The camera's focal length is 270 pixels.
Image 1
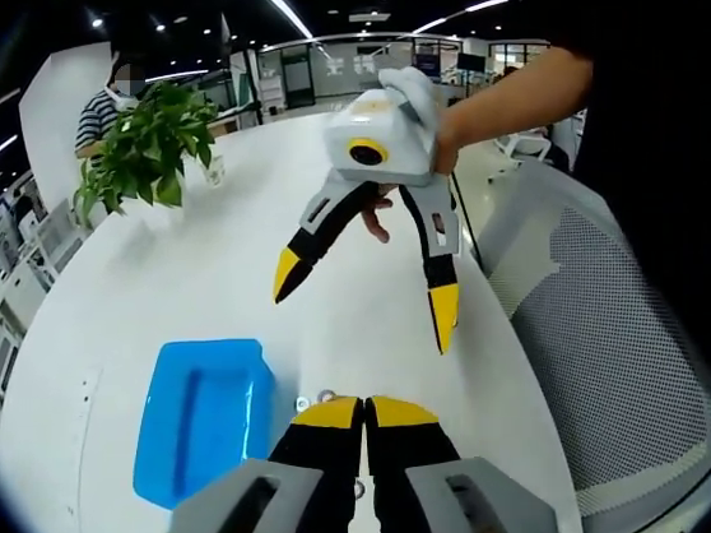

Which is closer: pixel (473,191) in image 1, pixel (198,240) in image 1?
pixel (198,240) in image 1
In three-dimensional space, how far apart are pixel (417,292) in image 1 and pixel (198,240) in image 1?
427 mm
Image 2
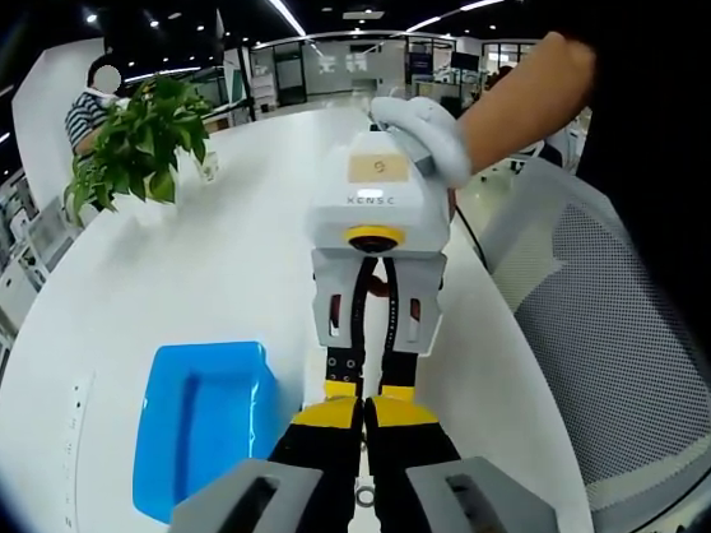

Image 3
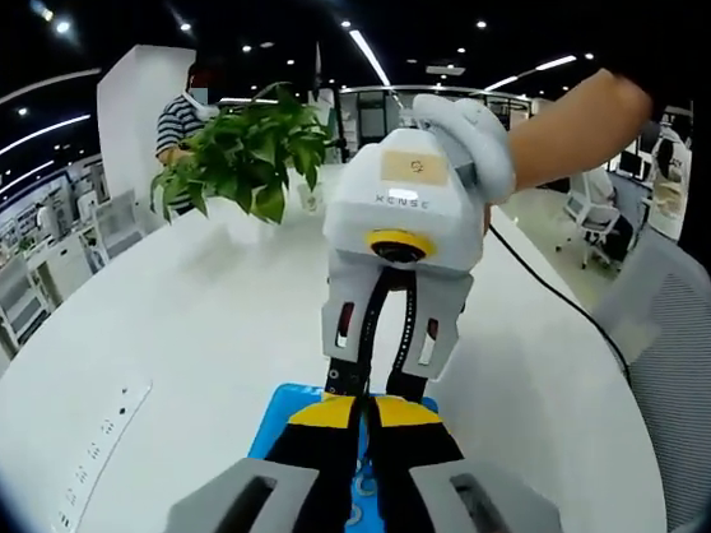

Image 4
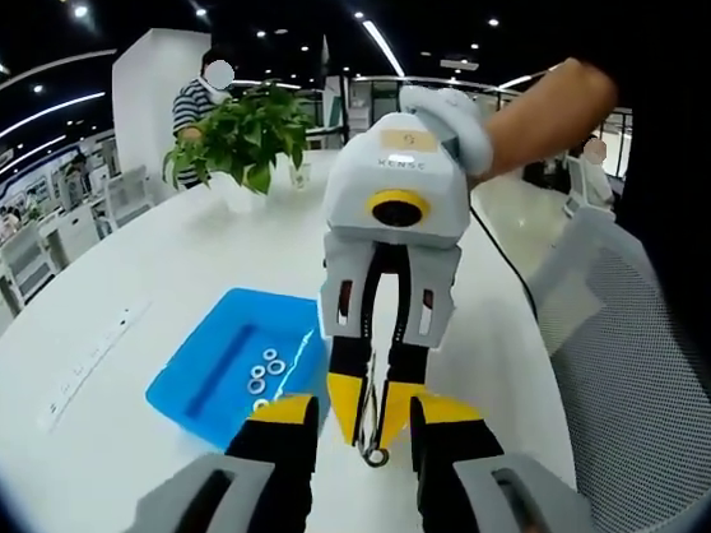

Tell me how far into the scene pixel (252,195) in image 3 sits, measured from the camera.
471 mm
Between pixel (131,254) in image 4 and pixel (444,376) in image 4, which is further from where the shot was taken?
pixel (131,254) in image 4
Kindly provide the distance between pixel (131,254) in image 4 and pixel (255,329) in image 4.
508 mm
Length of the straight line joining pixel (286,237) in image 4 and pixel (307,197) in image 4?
273 mm
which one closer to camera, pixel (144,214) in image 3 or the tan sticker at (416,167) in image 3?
the tan sticker at (416,167) in image 3
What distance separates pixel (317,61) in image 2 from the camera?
4581 mm
